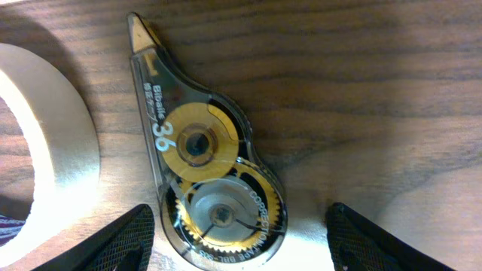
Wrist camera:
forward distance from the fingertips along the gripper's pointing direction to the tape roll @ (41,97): 0.008 m
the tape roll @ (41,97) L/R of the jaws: Left
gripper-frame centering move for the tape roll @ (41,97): 0.068 m to the left, 0.048 m up
